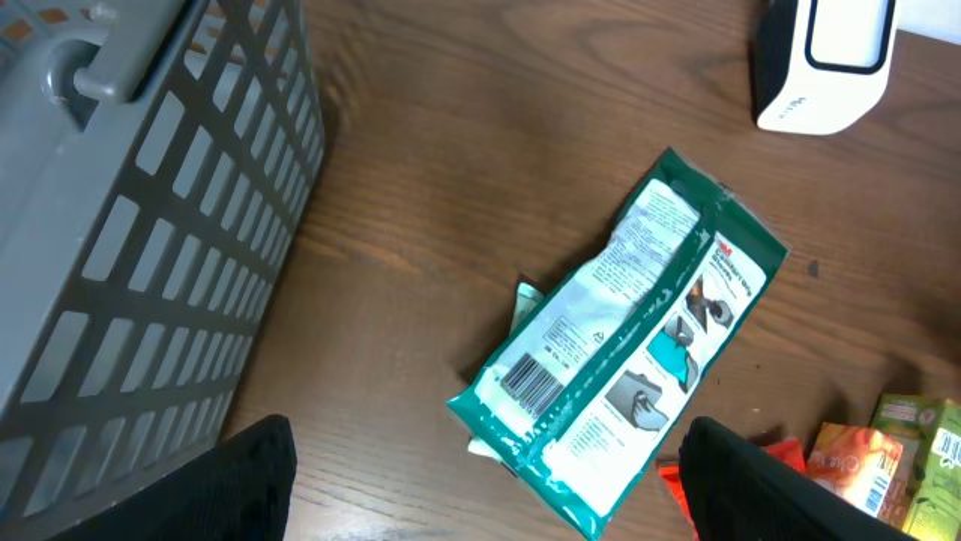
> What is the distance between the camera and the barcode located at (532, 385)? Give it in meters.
About 0.338 meters from the camera.
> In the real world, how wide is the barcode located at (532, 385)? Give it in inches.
It measures about 1.4 inches.
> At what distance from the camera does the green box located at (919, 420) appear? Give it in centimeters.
36.5 centimeters, roughly.
